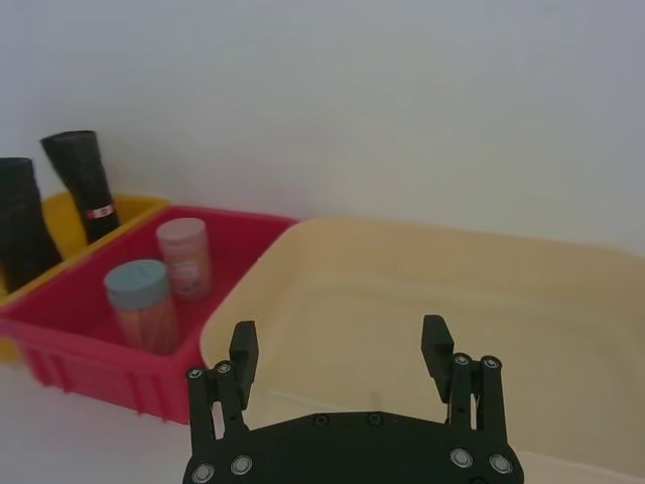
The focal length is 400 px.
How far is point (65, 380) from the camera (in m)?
0.32
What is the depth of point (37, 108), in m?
0.53
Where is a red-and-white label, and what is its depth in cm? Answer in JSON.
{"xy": [106, 211], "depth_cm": 48.1}
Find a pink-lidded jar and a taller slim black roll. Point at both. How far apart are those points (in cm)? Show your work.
Pink-lidded jar: pixel (182, 237), depth ≈ 39.9 cm
Taller slim black roll: pixel (73, 151), depth ≈ 43.1 cm
Difference in the image plane ≈ 16.3 cm
Depth difference = 43.1 − 39.9 = 3.2 cm
Distance = √(difference in the image plane² + depth difference²) = √(16.3² + 3.2²) = 16.6 cm
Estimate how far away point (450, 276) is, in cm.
41.8
